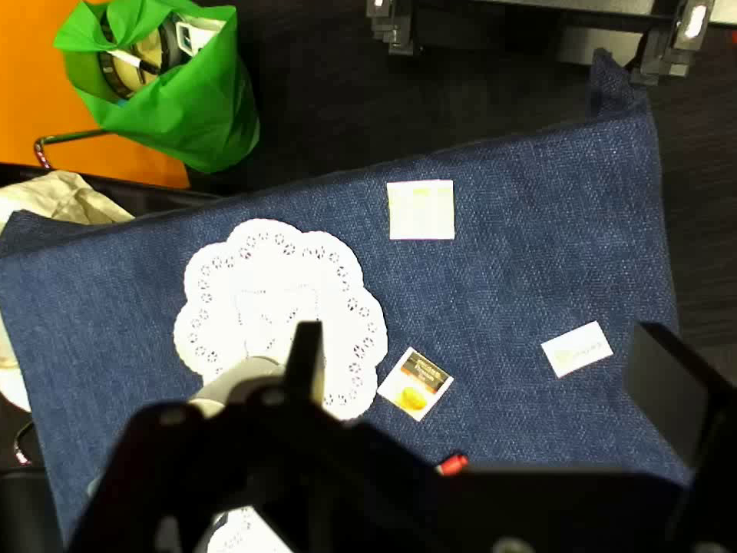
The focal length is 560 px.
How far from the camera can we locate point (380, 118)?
1320mm

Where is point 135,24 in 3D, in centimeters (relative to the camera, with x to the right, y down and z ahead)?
(-45.6, -49.2, 110.5)

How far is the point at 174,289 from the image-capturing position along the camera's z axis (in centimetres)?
63.0

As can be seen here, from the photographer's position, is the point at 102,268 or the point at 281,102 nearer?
the point at 102,268

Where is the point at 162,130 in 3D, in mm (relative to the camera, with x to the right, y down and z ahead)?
(-425, -302, 1162)

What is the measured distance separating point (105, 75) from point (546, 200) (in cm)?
104.4

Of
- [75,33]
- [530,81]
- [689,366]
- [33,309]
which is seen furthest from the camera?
[530,81]

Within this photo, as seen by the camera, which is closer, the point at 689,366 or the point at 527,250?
the point at 689,366

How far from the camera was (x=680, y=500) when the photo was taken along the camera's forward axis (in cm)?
7.8

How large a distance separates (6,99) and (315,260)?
1263 millimetres

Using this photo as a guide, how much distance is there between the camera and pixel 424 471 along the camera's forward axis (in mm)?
87

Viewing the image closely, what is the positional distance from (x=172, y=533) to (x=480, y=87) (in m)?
1.293

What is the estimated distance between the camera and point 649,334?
0.147m

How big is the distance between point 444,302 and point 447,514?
0.506 meters

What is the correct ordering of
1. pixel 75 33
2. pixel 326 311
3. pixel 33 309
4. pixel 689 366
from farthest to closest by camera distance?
pixel 75 33, pixel 33 309, pixel 326 311, pixel 689 366

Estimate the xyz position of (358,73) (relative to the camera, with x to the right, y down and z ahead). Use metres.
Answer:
(-0.022, -0.471, 1.307)

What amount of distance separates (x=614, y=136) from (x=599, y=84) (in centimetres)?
7.1

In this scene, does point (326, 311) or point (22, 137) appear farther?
point (22, 137)

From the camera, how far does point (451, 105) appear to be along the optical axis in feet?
4.195

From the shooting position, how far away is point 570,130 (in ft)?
1.707

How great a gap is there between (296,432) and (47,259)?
66.0 centimetres

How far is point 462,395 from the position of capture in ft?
1.953

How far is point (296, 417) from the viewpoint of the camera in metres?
0.108
